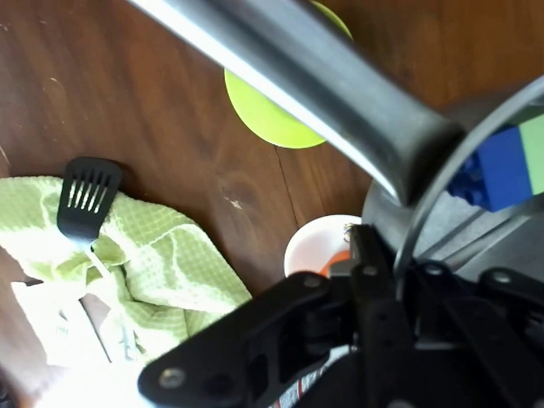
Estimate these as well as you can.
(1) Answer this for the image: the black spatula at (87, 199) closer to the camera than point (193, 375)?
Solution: No.
